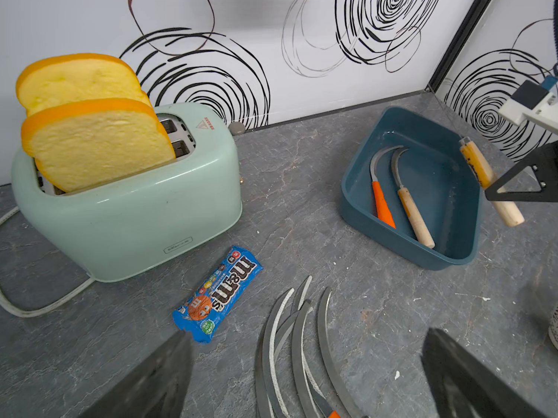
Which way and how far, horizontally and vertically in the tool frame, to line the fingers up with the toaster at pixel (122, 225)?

20.3 centimeters to the left / 6.1 centimeters down

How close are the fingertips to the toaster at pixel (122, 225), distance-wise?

About 27.1 centimeters

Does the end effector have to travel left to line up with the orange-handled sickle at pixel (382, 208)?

No

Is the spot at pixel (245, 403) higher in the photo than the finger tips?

No

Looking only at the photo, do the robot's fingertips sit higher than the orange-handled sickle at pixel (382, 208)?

No

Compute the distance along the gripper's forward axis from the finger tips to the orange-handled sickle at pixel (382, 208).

About 36.5 centimeters

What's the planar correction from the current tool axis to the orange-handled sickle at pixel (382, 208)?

14.8 centimeters to the right / 15.1 centimeters down

